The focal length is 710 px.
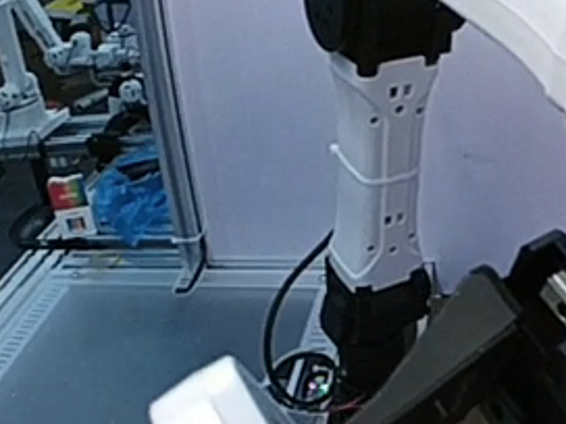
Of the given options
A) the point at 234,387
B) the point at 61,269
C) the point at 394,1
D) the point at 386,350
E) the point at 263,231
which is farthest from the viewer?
the point at 61,269

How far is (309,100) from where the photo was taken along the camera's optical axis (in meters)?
0.766

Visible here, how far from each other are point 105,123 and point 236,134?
64.6 centimetres

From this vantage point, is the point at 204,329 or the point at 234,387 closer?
the point at 234,387

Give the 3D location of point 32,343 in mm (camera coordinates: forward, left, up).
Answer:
(792, 299, -147)

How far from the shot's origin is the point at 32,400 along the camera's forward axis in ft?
2.300

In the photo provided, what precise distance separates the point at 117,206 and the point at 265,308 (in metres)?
0.307

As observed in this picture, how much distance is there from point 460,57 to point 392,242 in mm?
265

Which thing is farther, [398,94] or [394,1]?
[398,94]

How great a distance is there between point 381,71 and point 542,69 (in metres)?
0.181

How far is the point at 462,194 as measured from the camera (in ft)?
2.537

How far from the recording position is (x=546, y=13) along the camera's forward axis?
255mm

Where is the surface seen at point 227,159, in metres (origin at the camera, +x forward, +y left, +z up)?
(0.822, 0.064, 0.062)

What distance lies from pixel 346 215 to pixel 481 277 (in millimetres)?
359

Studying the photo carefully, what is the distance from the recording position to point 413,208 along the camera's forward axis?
1.723 ft

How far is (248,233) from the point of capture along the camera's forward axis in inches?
33.94

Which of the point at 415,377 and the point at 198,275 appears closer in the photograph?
the point at 415,377

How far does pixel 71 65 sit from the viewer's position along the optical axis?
1281mm

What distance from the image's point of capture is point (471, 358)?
172 millimetres

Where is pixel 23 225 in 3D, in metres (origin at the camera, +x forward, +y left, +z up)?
(2.745, 1.051, -0.036)

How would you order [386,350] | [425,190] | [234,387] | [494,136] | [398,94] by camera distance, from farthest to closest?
[425,190], [494,136], [386,350], [398,94], [234,387]

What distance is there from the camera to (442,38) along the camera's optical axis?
1.438 feet

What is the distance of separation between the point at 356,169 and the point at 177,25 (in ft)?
1.183
